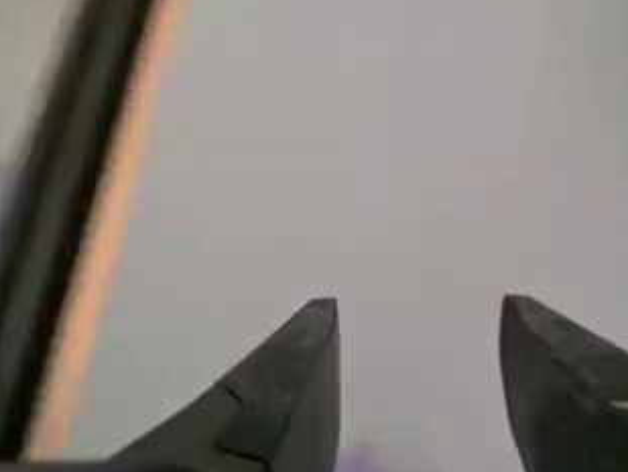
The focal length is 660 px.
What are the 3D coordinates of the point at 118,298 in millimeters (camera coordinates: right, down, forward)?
(-56, 18, 196)

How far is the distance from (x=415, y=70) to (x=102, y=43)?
10.7 cm

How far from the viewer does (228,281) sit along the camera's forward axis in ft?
0.648

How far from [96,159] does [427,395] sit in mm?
125

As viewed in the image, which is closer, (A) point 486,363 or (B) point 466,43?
(A) point 486,363

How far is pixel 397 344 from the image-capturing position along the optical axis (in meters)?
0.189

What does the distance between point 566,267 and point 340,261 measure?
6.9 centimetres

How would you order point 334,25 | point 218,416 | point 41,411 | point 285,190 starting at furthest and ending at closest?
point 334,25 → point 285,190 → point 41,411 → point 218,416

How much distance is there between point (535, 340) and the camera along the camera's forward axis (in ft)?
0.287

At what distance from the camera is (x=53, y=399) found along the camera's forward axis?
0.185 m

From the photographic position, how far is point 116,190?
0.687 ft

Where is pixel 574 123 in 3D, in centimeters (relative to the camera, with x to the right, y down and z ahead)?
(8.8, -3.8, 21.7)

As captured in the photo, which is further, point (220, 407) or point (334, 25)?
point (334, 25)

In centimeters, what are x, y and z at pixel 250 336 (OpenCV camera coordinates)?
(-1.8, 2.9, 19.1)

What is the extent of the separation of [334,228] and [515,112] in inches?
2.93

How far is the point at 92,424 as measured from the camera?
0.598ft

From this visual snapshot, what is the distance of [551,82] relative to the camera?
0.731 ft

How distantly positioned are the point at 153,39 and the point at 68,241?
0.078 meters

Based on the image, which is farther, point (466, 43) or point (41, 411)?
point (466, 43)

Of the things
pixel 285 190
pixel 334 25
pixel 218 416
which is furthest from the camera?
pixel 334 25

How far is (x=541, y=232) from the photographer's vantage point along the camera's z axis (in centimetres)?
20.2

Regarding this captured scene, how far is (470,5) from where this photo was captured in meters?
0.236

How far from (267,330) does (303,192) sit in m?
0.045
